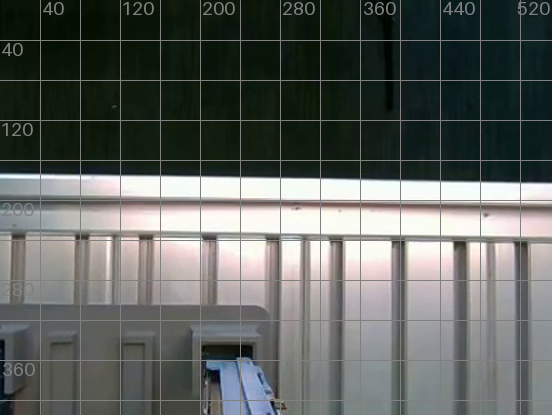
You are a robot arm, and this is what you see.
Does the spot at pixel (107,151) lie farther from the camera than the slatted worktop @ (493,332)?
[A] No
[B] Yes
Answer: [B]
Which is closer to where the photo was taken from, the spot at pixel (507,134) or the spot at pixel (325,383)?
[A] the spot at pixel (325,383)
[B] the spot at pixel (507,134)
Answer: [A]
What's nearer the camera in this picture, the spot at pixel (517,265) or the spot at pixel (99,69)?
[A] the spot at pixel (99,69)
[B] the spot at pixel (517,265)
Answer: [B]
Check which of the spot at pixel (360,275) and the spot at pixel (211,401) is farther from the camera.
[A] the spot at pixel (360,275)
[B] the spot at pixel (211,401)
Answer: [A]
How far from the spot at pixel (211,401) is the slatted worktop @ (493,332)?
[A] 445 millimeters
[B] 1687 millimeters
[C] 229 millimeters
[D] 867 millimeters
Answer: [C]
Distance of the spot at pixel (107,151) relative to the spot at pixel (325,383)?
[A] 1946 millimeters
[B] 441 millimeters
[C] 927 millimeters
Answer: [C]
